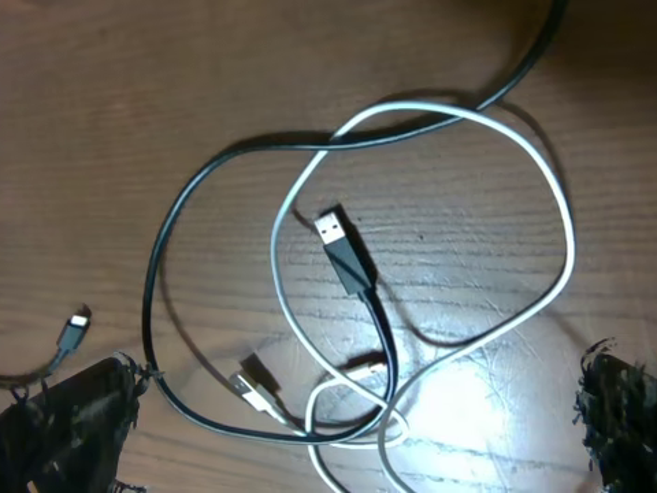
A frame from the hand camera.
How much extra depth does the spot at pixel (32,378) have over the white plug at (252,384) (inches)? Round it. Answer in JSON. Answer: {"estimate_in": 3}
How much extra depth does the black plug at (344,247) have over the spot at pixel (28,456) (inches)? Round it. Answer in JSON. Answer: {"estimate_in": 6}
How much extra depth does the spot at pixel (51,52) have over the spot at pixel (509,174) (inches)? Round it. Answer in JSON. Answer: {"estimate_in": 2}
how far is the spot at pixel (281,438) from the black plug at (344,247) in real life
[inches] Round it. Answer in JSON. Answer: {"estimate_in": 5}
Camera distance of the spot at pixel (281,438) (inches)? Round it. Answer in JSON. Answer: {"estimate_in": 10}
